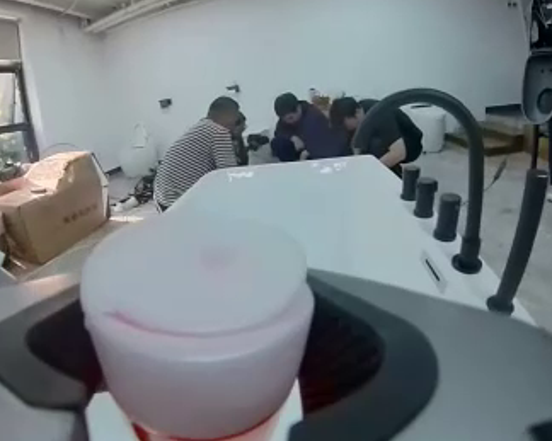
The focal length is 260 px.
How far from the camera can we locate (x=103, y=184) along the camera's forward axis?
6.112ft

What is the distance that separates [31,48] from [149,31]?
72.45 inches

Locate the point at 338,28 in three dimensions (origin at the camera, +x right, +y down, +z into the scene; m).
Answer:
(0.970, -2.407, 2.838)

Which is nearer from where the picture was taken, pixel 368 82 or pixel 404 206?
pixel 404 206

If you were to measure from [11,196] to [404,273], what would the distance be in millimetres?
2251

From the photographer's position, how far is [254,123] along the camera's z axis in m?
3.515

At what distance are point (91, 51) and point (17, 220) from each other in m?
3.468

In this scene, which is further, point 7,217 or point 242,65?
point 242,65

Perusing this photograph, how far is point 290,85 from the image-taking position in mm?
3236

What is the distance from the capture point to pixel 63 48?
2.336m

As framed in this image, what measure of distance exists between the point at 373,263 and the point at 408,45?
3.635 meters

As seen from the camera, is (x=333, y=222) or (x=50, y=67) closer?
(x=333, y=222)

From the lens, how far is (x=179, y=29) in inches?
114.38

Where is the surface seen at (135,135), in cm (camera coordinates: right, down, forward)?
(-214.7, -124.6, 342.2)

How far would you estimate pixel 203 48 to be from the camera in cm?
303.9

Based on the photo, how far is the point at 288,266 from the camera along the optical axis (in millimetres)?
75

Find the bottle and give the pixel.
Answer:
(193, 356)

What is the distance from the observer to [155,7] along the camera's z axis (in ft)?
8.739
